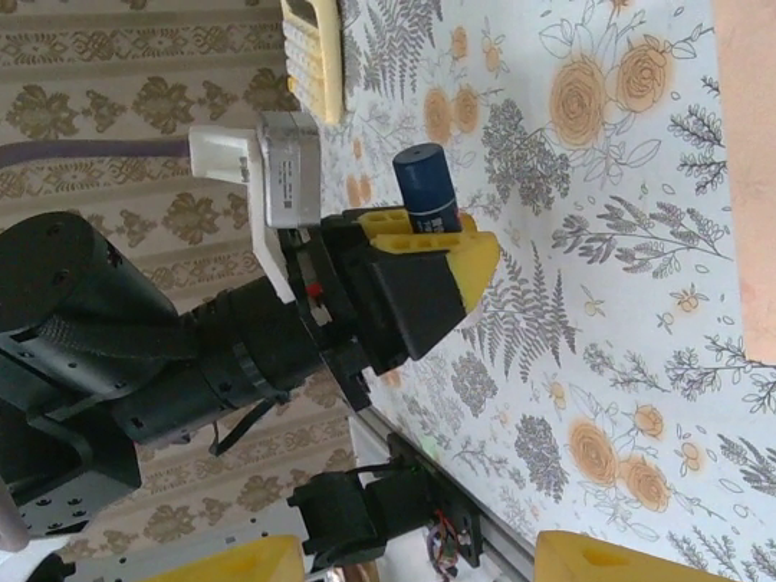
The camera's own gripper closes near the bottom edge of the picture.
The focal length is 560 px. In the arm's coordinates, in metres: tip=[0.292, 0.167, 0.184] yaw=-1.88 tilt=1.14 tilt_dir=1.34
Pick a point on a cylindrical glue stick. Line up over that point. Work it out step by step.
Cylindrical glue stick: pixel (423, 171)
Going straight down, the gripper lands: right of the picture
Gap right in the picture ≈ -0.177 m
Gap up in the picture ≈ 0.020 m
Picture right, in the arm's axes = (cos(yaw), sin(yaw)) = (cos(-1.88), sin(-1.88)) = (-0.304, -0.953)
Picture up, in the arm's axes = (-sin(yaw), cos(yaw)) = (0.953, -0.304)
Move = gap right * picture right + gap up * picture up = -0.177 * (-0.304, -0.953) + 0.020 * (0.953, -0.304) = (0.073, 0.163) m
Goal = tip + move = (0.292, 0.167) + (0.073, 0.163) = (0.365, 0.330) m
Distance to move = sqrt(0.073^2 + 0.163^2) = 0.179 m
Lined up before moving (within 0.02 m)? 0.179 >= 0.02, so no
